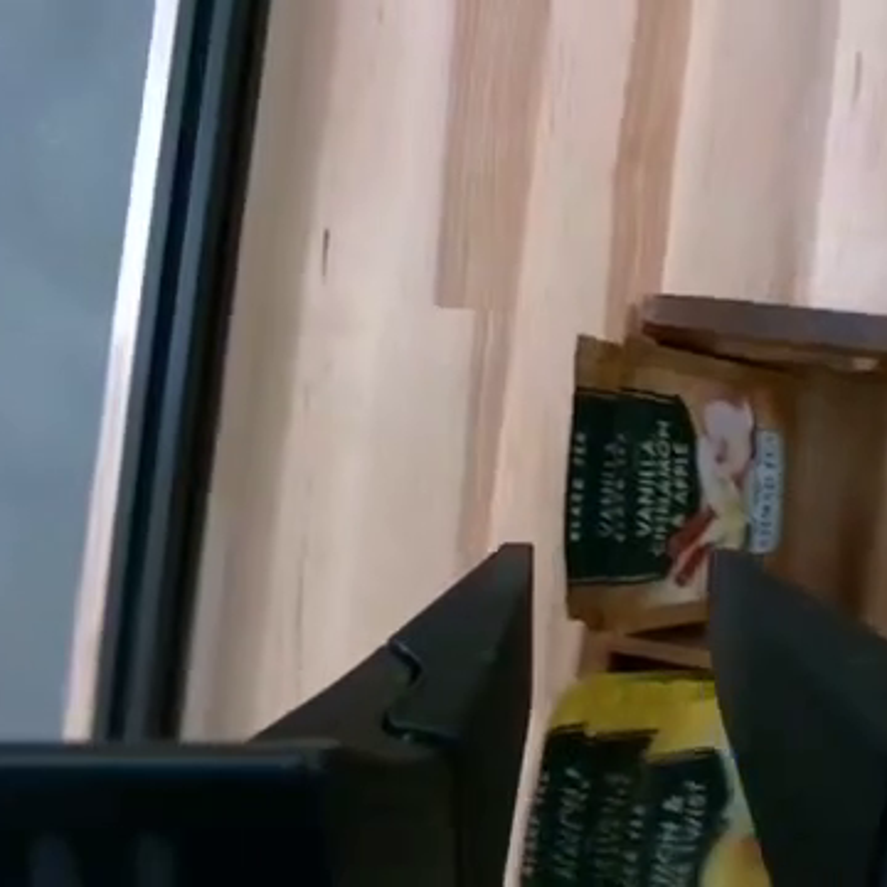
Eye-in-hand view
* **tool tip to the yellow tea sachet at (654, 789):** 8.9 cm
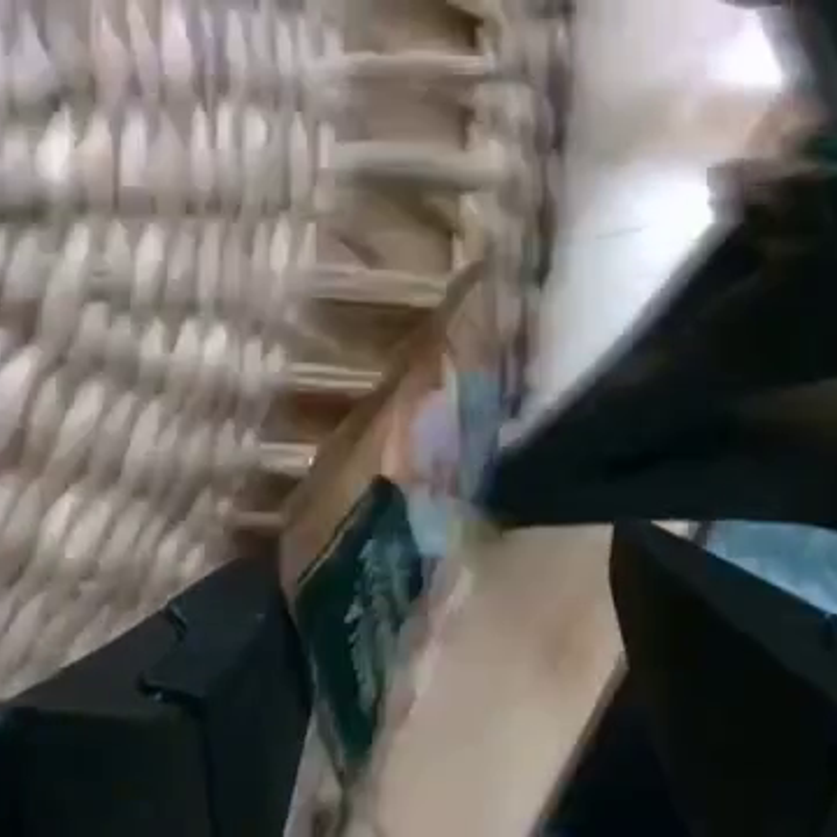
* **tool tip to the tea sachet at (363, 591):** 1.9 cm
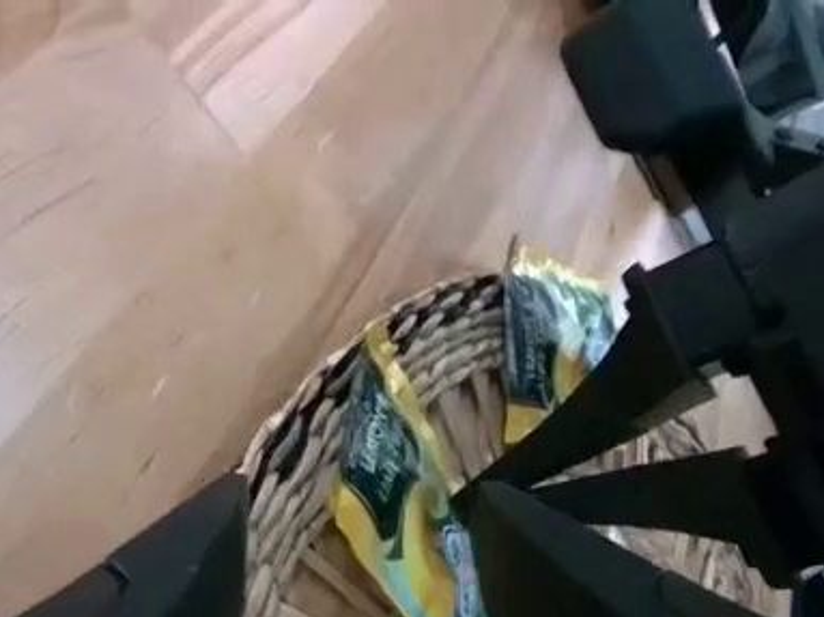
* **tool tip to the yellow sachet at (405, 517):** 6.2 cm
